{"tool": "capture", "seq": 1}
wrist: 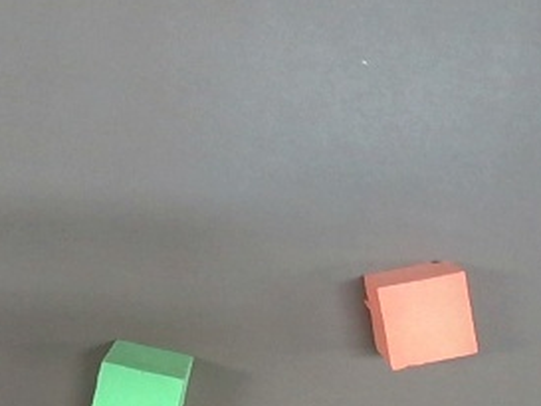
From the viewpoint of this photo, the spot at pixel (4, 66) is five hundred sixty-one millimetres away.
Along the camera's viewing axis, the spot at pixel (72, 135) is five hundred sixty-six millimetres out.
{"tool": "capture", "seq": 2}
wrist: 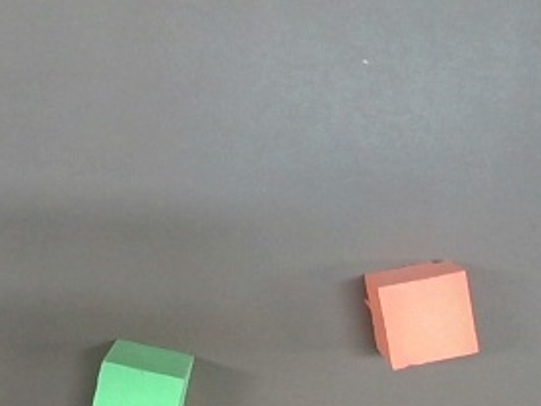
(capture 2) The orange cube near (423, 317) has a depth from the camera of five hundred twenty-three millimetres.
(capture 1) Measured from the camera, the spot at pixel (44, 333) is five hundred seventy-nine millimetres away.
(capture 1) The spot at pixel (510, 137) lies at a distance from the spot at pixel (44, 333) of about three hundred eighty millimetres.
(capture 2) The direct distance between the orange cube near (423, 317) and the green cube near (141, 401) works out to two hundred millimetres.
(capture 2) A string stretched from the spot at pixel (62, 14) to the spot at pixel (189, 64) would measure ninety-nine millimetres.
